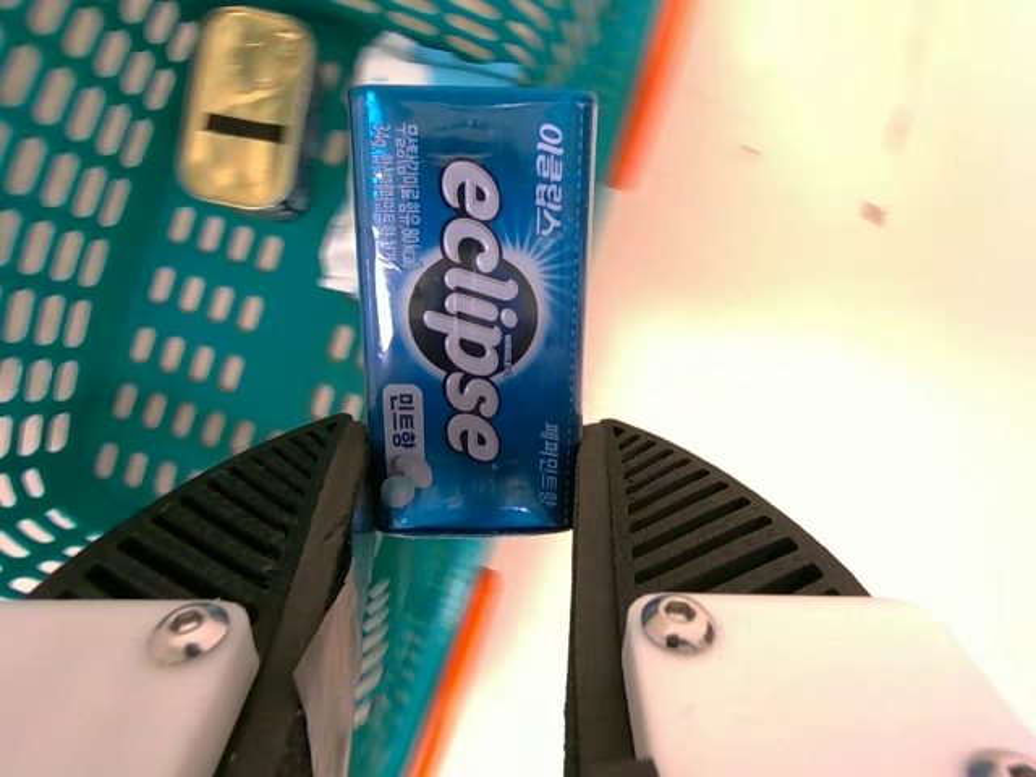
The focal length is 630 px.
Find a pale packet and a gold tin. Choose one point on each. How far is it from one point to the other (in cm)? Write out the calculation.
Pale packet: at (426, 63), depth ≈ 33.4 cm
Gold tin: at (246, 112), depth ≈ 32.4 cm
Offset across the image ≈ 9.6 cm
Depth offset = 33.4 - 32.4 = 1.0 cm
Distance = sqrt(offset across the image^2 + depth offset^2) = sqrt(9.6^2 + 1.0^2) = 9.7 cm
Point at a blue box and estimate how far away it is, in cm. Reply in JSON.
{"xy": [475, 298], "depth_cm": 10.8}
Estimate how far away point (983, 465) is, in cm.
26.7
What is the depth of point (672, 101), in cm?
25.2
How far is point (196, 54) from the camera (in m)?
0.348
